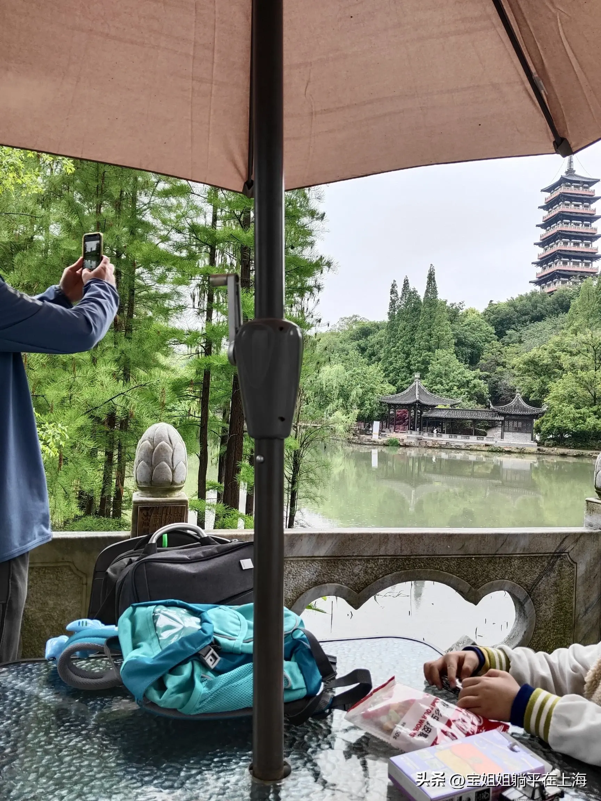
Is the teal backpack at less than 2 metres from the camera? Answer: Yep
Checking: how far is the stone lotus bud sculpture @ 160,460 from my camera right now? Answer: 2.99 metres
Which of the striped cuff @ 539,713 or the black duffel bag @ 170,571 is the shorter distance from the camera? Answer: The striped cuff
